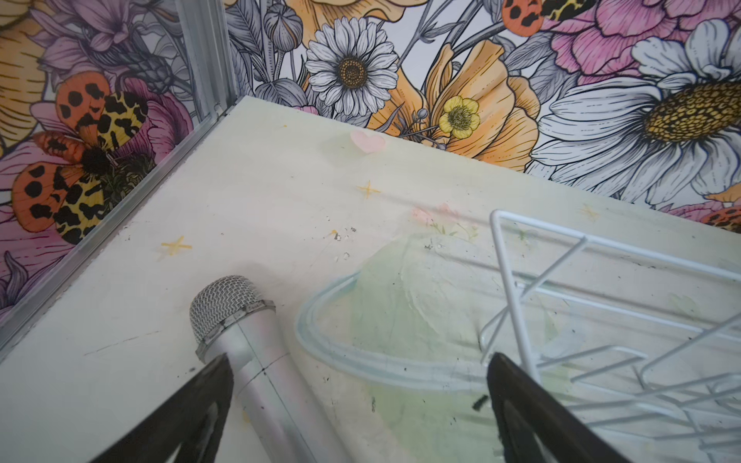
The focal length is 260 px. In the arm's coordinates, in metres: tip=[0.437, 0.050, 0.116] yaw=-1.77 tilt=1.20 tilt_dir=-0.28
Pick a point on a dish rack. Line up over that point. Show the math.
Dish rack: at (652, 410)
Spot straight below the gripper: (329, 416)
Gap right in the picture ≈ 0.269 m
Gap up in the picture ≈ 0.006 m
Picture right, in the arm's axes = (cos(yaw), sin(yaw)) = (cos(-1.77), sin(-1.77)) = (-0.198, -0.980)
Picture up, in the arm's axes = (-sin(yaw), cos(yaw)) = (0.980, -0.198)
Move = gap right · picture right + gap up · picture up = 0.269 · (-0.198, -0.980) + 0.006 · (0.980, -0.198) = (-0.047, -0.265) m
Target = tip + move = (0.437, 0.050) + (-0.047, -0.265) = (0.390, -0.215) m
Distance to move = √((-0.047)² + (-0.265)²) = 0.269 m
Lined up before the move (within 0.02 m)? 0.269 ≥ 0.02, so no
